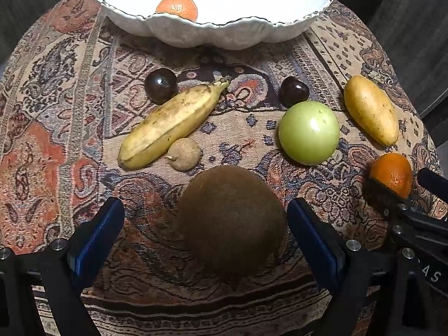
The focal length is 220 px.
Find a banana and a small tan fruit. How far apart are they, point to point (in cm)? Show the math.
Banana: at (168, 122), depth: about 15.0 cm
Small tan fruit: at (184, 149), depth: about 14.7 cm
Offset across the image: about 2.2 cm
Depth offset = 15.0 - 14.7 = 0.3 cm
Total distance = sqrt(offset across the image^2 + depth offset^2) = sqrt(2.2^2 + 0.3^2) = 2.2 cm
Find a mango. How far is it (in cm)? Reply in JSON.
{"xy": [371, 110], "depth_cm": 15.8}
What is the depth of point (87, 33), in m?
0.232
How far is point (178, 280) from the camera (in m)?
0.122
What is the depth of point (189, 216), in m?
0.107
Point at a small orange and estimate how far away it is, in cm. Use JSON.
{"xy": [177, 8], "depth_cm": 19.1}
